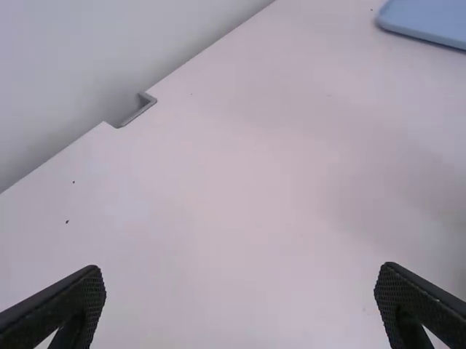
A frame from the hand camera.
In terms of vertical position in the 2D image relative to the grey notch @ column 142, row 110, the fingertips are further down.
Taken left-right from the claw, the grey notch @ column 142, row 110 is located 12.5 centimetres to the left.
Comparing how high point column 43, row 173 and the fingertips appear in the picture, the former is higher.
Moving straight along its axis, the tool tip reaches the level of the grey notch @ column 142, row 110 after 29.5 centimetres.
